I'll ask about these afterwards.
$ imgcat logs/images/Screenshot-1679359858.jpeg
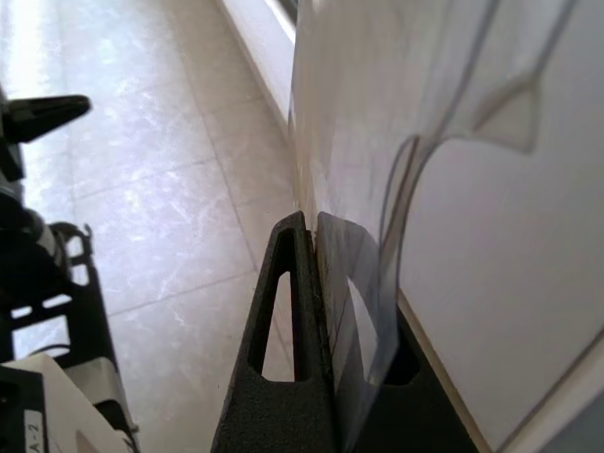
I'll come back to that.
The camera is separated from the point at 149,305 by 1.63 m.
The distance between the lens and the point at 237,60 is 2.44 m.
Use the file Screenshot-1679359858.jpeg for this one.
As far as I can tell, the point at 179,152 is 2.08 m from the camera.
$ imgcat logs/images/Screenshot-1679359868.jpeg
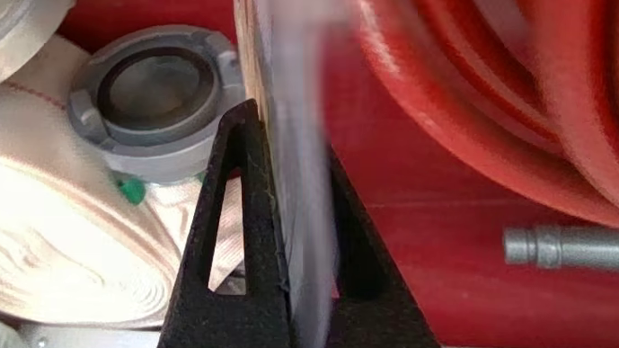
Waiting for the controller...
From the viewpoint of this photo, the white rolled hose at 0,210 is 0.32 m away.
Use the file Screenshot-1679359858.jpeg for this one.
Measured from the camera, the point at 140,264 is 1.74 m away.
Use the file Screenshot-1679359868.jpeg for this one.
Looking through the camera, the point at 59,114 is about 0.32 m away.
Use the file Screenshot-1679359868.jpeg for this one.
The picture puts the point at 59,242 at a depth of 0.36 m.
